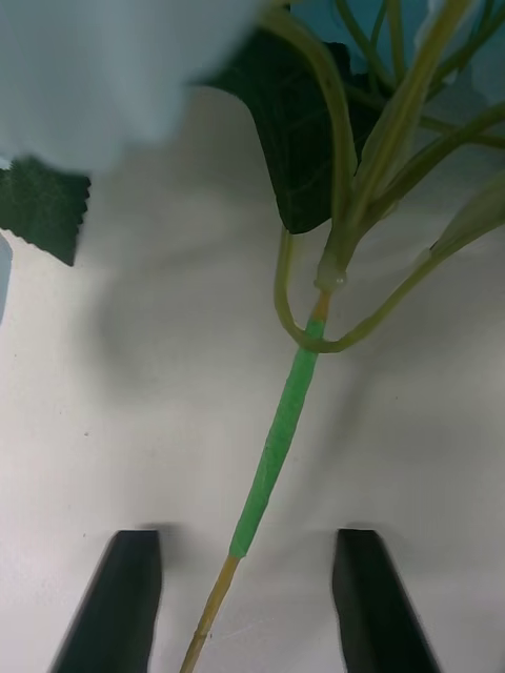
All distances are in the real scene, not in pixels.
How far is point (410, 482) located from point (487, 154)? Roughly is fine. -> 0.08m
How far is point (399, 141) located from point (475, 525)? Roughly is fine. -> 0.09m
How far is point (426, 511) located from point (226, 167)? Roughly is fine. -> 0.10m
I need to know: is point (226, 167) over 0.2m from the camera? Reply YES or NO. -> NO
